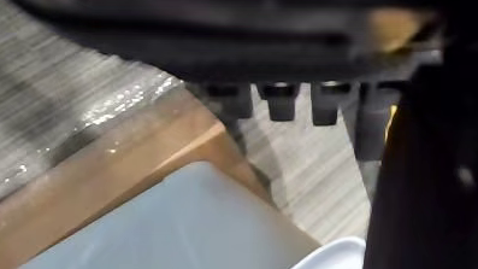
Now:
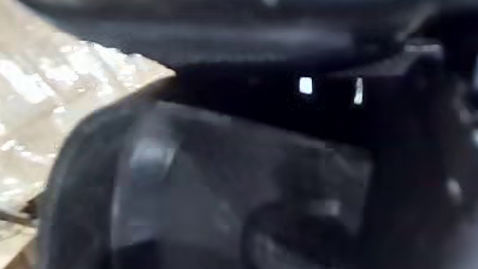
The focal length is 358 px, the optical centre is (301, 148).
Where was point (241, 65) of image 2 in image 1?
on the gripper
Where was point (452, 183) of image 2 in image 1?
on the gripper
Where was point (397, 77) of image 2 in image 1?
on the gripper
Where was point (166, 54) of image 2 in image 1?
on the gripper
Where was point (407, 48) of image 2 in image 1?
on the gripper
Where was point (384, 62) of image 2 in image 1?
on the gripper
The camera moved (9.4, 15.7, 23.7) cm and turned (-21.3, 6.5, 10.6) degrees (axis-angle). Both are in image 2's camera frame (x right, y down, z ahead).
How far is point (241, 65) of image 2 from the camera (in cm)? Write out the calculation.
In image 1: it moves with the camera, so can't triangulate
Depth by eye ≈ 6.8 cm
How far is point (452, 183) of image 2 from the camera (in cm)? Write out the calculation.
In image 1: it moves with the camera, so can't triangulate
Depth by eye ≈ 4.7 cm
